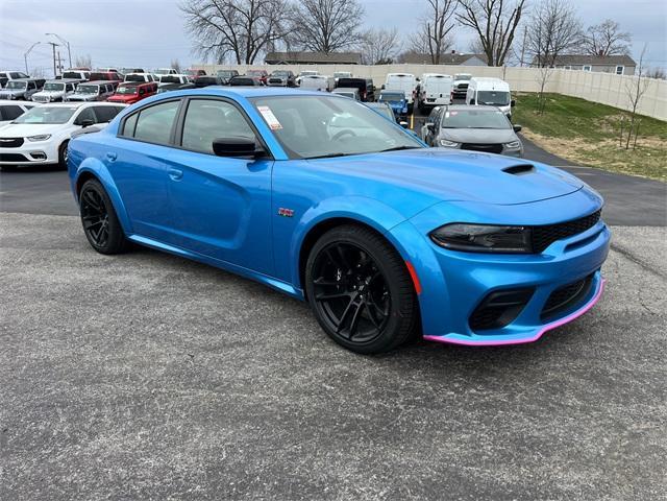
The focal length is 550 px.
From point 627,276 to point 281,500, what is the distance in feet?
13.1

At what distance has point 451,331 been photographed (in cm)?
288

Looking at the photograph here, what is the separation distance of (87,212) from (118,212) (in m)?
0.72

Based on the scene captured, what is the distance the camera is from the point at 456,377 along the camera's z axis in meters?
3.07

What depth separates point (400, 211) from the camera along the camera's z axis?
2979 mm

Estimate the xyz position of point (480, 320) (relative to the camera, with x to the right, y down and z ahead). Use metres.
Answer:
(0.77, 0.37, 2.87)

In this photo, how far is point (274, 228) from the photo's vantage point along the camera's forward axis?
360 centimetres

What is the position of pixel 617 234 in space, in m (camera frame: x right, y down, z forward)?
(3.33, -0.19, 6.47)

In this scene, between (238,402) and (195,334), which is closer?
(238,402)

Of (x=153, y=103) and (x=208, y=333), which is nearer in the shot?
(x=208, y=333)

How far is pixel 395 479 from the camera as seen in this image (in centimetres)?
227

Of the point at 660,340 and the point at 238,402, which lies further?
the point at 660,340

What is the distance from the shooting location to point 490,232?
2807mm

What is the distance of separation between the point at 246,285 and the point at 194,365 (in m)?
1.39

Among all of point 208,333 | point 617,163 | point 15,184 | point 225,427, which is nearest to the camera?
point 225,427

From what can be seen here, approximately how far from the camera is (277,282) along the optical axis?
375 centimetres

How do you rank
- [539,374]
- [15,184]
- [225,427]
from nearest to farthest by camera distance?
1. [225,427]
2. [539,374]
3. [15,184]

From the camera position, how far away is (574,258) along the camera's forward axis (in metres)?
2.96

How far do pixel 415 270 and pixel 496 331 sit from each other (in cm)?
53

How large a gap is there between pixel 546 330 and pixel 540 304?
0.17m

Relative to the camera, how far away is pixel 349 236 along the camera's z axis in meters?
3.15

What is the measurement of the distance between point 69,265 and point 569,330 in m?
4.32

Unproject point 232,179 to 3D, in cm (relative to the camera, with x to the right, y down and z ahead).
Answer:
(-70, -50, 383)
